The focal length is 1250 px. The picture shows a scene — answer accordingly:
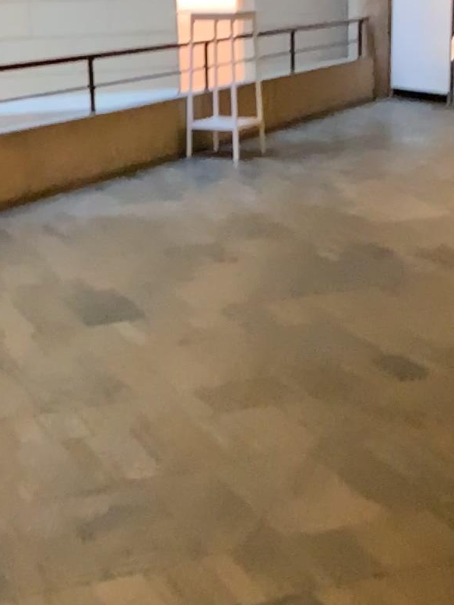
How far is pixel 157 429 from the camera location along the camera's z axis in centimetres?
428

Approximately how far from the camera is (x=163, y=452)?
13.4 ft

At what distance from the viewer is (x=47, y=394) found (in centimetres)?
461

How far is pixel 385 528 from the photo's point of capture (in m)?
3.51
